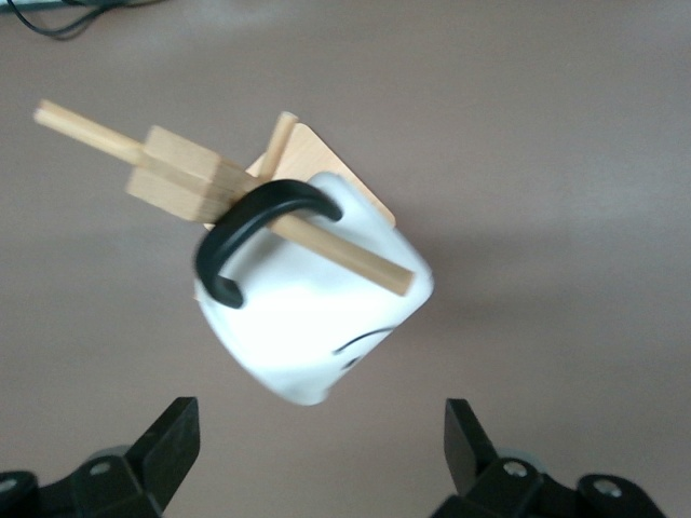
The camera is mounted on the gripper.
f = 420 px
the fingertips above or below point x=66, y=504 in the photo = Above
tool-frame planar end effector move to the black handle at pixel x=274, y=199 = Left by 19 mm, up by 87 mm
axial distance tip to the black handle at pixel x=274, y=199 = 7 mm
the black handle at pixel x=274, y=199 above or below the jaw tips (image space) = Above
